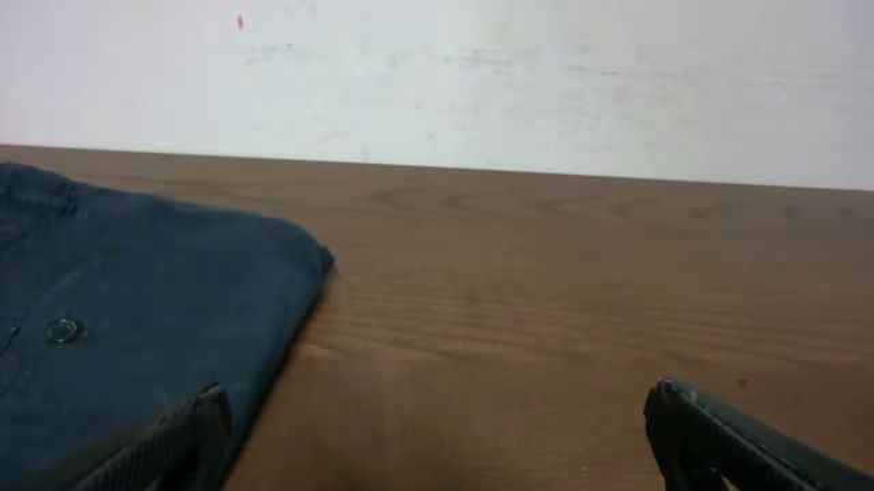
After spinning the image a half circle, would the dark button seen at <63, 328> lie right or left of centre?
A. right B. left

A

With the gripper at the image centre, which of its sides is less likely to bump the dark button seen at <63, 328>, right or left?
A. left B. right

B

